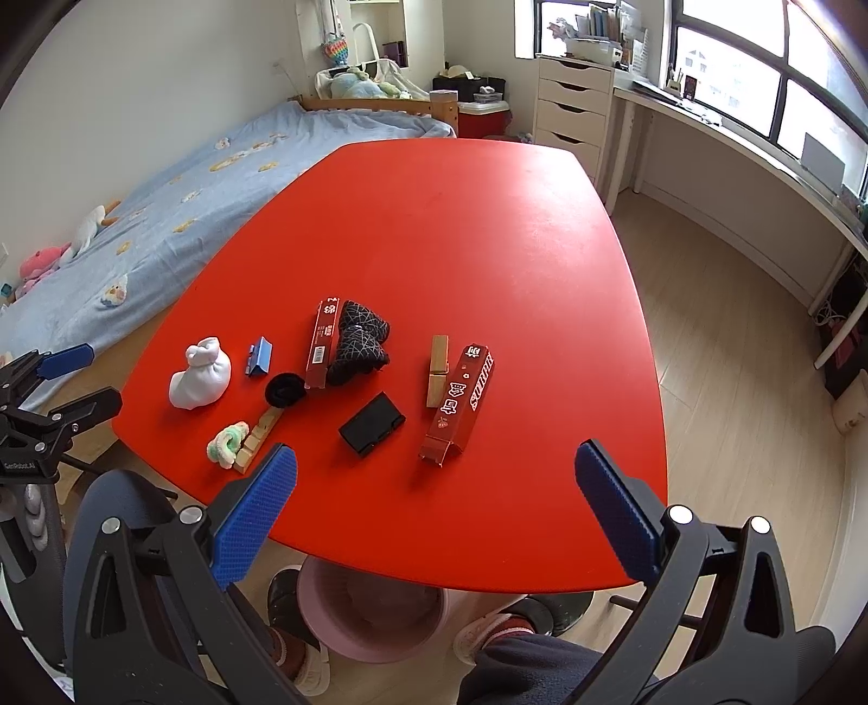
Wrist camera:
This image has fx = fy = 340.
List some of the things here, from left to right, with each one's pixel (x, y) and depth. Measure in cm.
- green white scrunchie: [223, 450]; 19.2 cm
- blue plastic clip: [258, 362]; 24.8 cm
- red cardboard box: [319, 353]; 24.8 cm
- black rectangular box: [378, 418]; 21.6 cm
- red cardboard box: [453, 423]; 20.6 cm
- white drawer cabinet: [573, 109]; 102.7 cm

